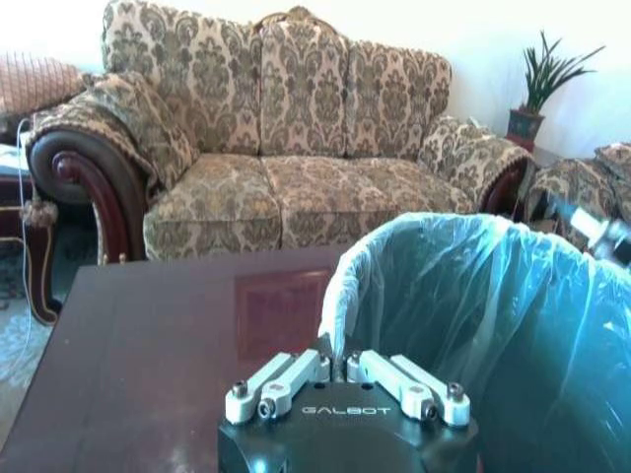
<question>closest to cam between pixel x=604, y=209 and pixel x=169, y=204?</question>
<answer>pixel x=169, y=204</answer>
